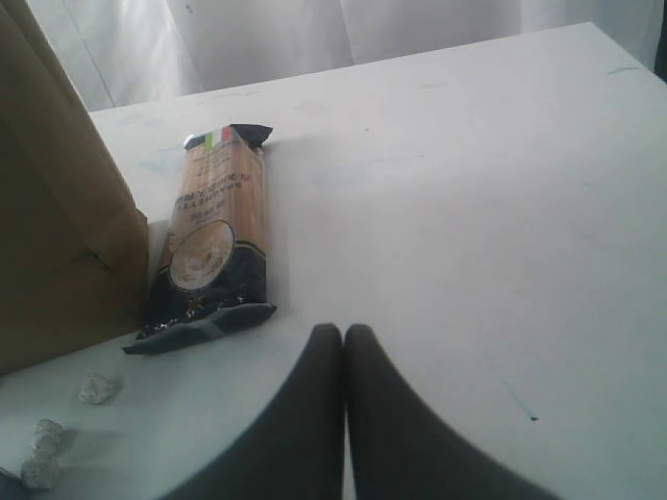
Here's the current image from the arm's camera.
Query: The orange-navy packet @ (207, 250) or the bag wall @ (51, 229), which one's closer?
Result: The bag wall
Query: Of the spot at (339, 296) and the spot at (303, 126), which one is farther from the camera?
Result: The spot at (303, 126)
Query: Camera-to-spot at (304, 466) range?
Result: 6.5 centimeters
